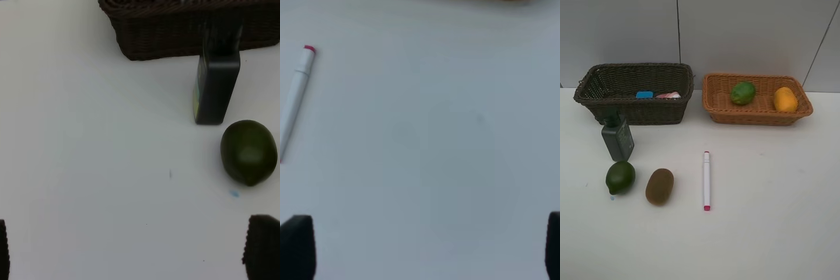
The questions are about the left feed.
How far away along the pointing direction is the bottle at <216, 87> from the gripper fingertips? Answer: 279 mm
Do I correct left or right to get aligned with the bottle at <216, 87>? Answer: Right
